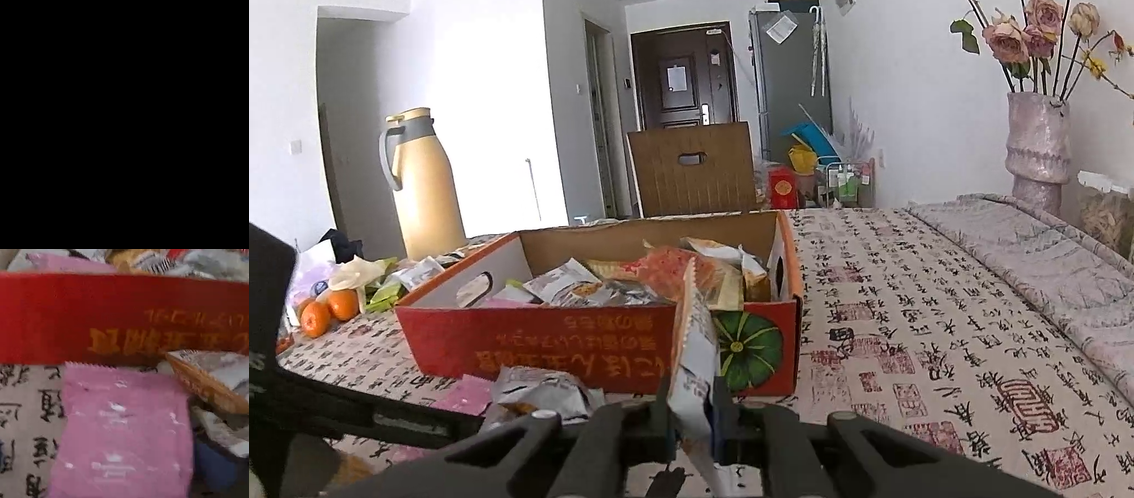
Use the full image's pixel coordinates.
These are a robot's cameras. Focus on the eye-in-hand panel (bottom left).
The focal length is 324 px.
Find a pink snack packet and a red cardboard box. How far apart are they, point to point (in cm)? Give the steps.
Pink snack packet: pixel (124, 437), depth ≈ 14.0 cm
Red cardboard box: pixel (60, 320), depth ≈ 17.2 cm
Gap in the image plane ≈ 6.4 cm
Depth gap = 17.2 − 14.0 = 3.2 cm
Distance = √(gap in the image plane² + depth gap²) = √(6.4² + 3.2²) = 7.2 cm
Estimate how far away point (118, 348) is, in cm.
18.8
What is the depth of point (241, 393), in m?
0.15
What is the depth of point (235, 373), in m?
0.16
